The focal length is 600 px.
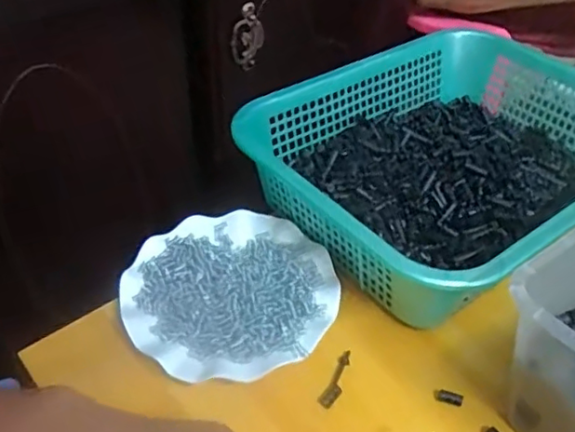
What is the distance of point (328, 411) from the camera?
45.5 centimetres

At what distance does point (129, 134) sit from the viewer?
2.798 feet

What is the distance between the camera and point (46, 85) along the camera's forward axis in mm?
705

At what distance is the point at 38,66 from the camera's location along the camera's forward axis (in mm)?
670

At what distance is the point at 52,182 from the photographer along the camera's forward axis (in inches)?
33.38

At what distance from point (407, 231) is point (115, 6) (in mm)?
431

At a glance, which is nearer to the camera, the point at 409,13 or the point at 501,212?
the point at 501,212

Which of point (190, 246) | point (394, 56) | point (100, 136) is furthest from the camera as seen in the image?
point (100, 136)

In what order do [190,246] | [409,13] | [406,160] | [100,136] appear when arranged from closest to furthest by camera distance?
[190,246] < [406,160] < [100,136] < [409,13]

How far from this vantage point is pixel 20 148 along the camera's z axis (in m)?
0.778

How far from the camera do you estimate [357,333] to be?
19.82 inches

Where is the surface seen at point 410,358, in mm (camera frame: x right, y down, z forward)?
(102, 118, 494)

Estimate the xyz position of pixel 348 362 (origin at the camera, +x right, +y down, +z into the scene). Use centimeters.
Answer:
(5.0, 12.0, 48.6)

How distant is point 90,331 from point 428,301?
283 millimetres

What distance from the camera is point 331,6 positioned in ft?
2.871

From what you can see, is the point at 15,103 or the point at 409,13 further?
the point at 409,13

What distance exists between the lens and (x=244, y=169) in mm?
960

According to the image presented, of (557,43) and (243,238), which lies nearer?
(243,238)

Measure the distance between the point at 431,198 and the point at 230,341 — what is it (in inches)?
9.50

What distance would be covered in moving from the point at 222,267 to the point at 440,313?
19.0 cm

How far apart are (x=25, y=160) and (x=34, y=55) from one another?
18.9 centimetres

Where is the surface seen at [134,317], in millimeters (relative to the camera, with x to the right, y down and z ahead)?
(-126, 83, 491)

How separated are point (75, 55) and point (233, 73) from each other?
22.7 cm
